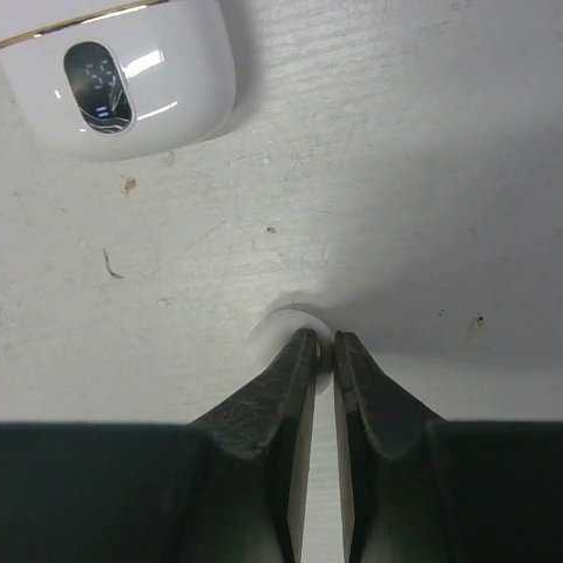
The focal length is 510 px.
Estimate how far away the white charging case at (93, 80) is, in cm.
11.7
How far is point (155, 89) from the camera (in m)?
0.111
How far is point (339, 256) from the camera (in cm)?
14.5
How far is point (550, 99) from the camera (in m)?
0.120
